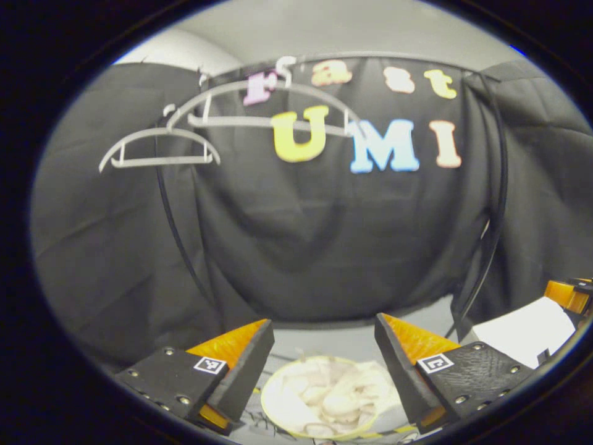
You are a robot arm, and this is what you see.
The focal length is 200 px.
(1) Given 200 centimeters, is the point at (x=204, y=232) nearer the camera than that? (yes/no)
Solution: Yes.
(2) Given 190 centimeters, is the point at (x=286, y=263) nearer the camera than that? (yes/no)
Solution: Yes.
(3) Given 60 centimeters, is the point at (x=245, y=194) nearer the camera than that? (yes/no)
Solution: No.
